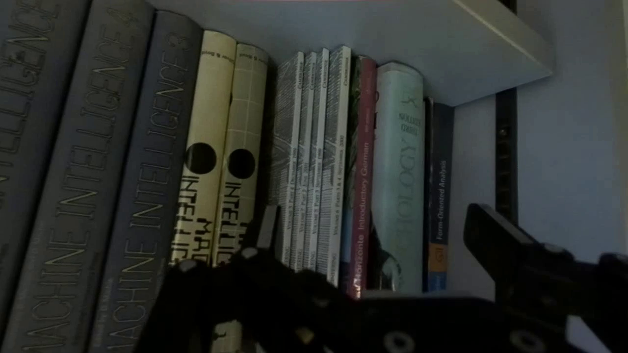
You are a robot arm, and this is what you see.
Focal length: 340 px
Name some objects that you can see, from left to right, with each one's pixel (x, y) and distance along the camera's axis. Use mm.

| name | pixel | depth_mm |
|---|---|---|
| dark gray book | [39, 41] | 199 |
| dark gray book | [52, 309] | 196 |
| dark gray book | [136, 262] | 221 |
| cream book | [193, 237] | 241 |
| cream book | [238, 184] | 259 |
| cream book | [288, 86] | 278 |
| cream book | [303, 149] | 257 |
| cream book | [319, 114] | 256 |
| cream book | [327, 264] | 233 |
| red book | [360, 127] | 260 |
| light green book | [396, 239] | 251 |
| dark gray book | [439, 117] | 328 |
| white shelf board | [464, 51] | 248 |
| black metal shelf rail | [506, 203] | 275 |

